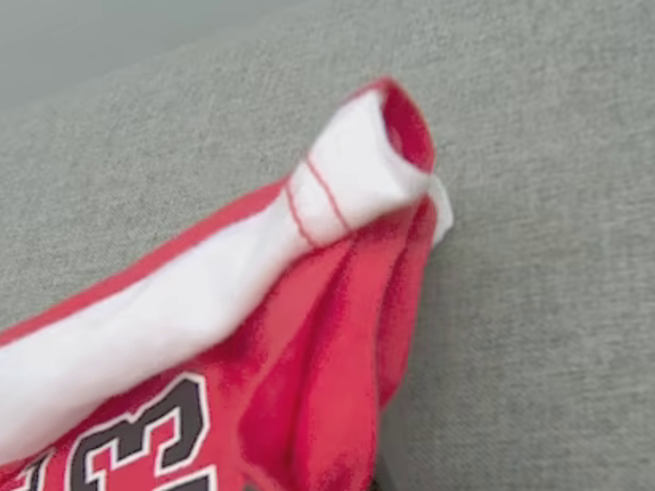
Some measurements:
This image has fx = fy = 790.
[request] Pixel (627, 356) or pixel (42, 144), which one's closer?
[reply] pixel (627, 356)
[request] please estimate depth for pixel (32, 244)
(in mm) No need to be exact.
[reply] 231 millimeters
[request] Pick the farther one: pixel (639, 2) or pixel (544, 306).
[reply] pixel (639, 2)
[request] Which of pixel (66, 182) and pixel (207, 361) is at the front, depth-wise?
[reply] pixel (207, 361)
